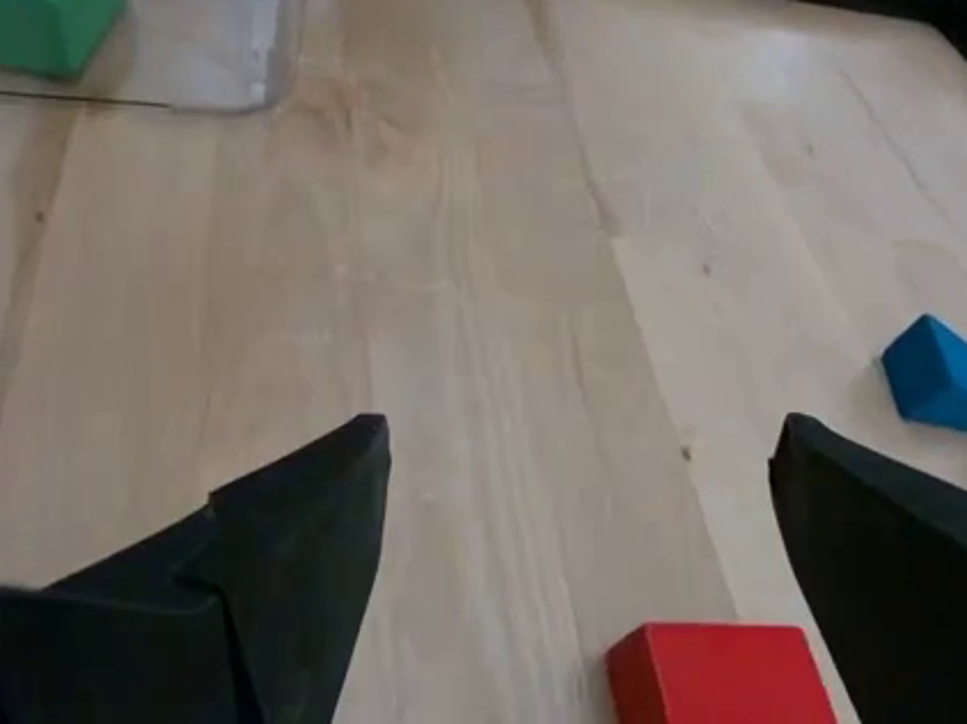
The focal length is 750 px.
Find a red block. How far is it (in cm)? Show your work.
Location: (722, 674)
Opposite edges: (608, 672), (819, 672)
Size in pixels = 819 - 608 = 211 px
Real size ≈ 5.3 cm
Depth = focal length * real size / size in pixels = 750 * 5.3 / 211 = 18.8 cm
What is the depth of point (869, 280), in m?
0.311
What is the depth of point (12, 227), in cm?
22.2
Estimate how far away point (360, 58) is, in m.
0.317
